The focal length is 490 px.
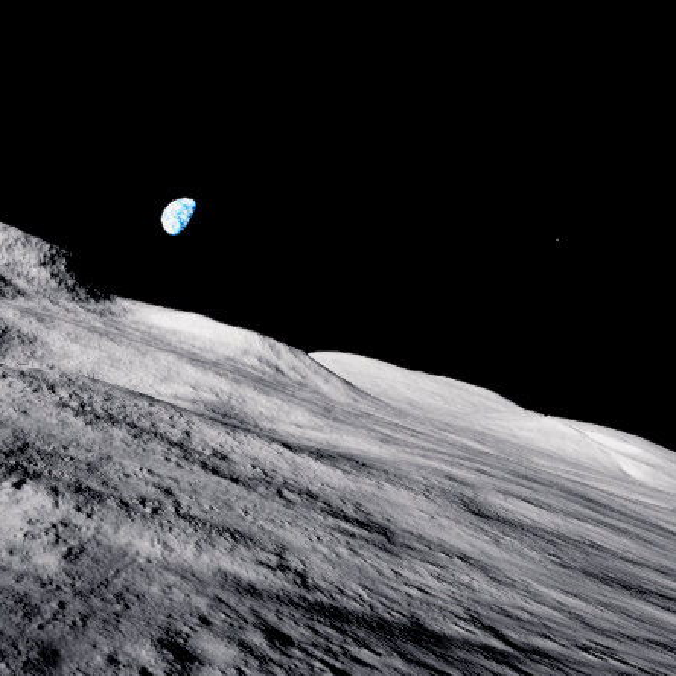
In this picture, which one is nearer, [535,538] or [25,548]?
[25,548]

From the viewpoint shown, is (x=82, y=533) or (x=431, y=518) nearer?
(x=82, y=533)

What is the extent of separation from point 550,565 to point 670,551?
4055 centimetres

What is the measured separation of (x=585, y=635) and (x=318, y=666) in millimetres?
14185

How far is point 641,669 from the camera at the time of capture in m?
18.6

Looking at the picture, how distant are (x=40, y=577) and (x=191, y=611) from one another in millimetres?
4131

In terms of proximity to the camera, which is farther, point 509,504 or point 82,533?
point 509,504

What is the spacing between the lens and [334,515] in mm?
31856

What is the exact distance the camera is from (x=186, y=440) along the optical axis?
41028mm

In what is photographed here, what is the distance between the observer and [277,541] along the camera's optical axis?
22.8 metres

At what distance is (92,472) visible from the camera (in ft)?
80.9

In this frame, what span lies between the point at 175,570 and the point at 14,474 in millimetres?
10181

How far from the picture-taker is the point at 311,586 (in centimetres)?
1816

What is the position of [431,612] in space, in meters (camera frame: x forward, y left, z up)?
(18.96, -3.14, -9.66)

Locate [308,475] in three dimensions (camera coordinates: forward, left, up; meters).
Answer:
(42.69, 2.83, -11.53)

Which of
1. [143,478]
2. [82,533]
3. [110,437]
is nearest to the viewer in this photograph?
[82,533]

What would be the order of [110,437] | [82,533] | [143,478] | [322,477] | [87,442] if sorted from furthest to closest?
[322,477], [110,437], [87,442], [143,478], [82,533]

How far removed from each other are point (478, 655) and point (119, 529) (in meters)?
12.6

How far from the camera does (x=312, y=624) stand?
14.6m

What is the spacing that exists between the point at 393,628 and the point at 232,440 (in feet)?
110

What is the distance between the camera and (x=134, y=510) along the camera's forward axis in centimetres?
2076

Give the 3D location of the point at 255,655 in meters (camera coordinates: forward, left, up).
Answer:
(11.63, 1.96, -7.07)

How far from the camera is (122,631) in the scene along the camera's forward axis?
11.1m
